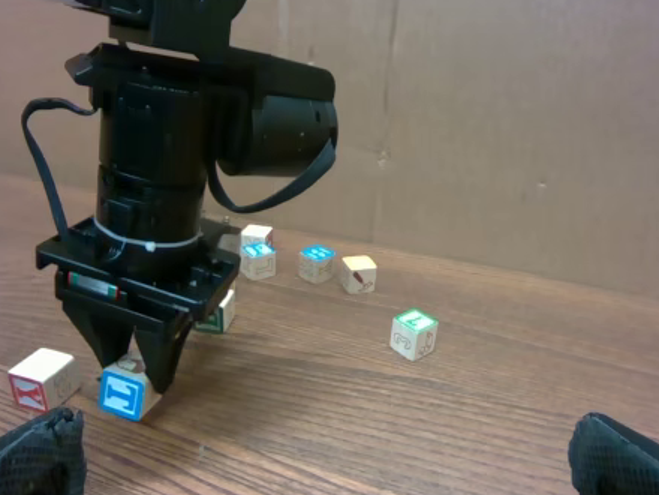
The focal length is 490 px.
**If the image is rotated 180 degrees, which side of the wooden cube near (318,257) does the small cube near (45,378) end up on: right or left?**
Right

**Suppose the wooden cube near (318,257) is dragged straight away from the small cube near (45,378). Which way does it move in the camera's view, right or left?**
Right

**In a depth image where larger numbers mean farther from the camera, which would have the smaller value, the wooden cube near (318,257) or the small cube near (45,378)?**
The small cube

